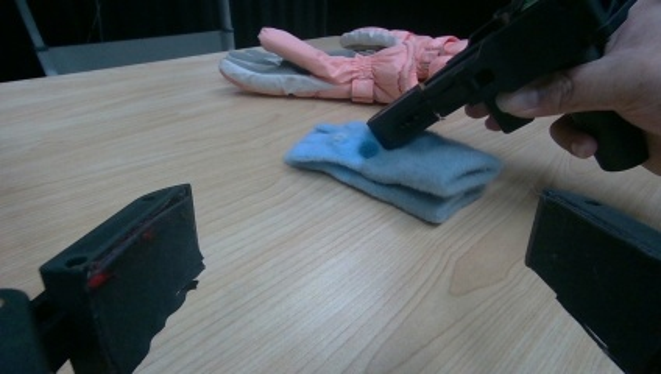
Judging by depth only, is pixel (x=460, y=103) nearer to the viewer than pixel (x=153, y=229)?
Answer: Nope
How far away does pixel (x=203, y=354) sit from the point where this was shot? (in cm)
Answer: 13.1 cm
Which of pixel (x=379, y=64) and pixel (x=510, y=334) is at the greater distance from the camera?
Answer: Pixel (x=379, y=64)
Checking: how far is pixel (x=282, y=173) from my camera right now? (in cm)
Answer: 23.9 cm
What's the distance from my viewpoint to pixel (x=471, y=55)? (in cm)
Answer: 18.6 cm
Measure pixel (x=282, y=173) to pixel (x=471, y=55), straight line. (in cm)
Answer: 13.9 cm
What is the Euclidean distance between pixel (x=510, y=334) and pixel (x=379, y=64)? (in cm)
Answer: 26.4 cm
